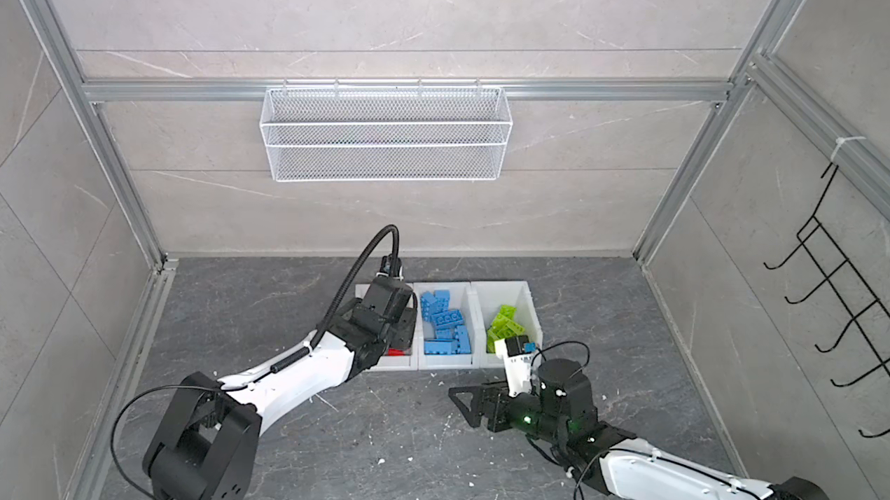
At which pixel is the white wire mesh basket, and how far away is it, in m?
(470, 144), 0.896 m
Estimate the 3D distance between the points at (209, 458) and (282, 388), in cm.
10.2
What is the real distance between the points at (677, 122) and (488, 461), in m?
0.757
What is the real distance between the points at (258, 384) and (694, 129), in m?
0.996
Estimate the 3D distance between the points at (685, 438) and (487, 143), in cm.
65.2
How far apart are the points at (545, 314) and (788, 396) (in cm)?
43.6
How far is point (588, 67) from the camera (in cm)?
91.8
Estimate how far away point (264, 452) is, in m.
0.922
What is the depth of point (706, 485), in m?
0.512
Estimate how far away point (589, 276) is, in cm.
119.9
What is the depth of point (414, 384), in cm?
101.1
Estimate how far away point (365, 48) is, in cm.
89.4
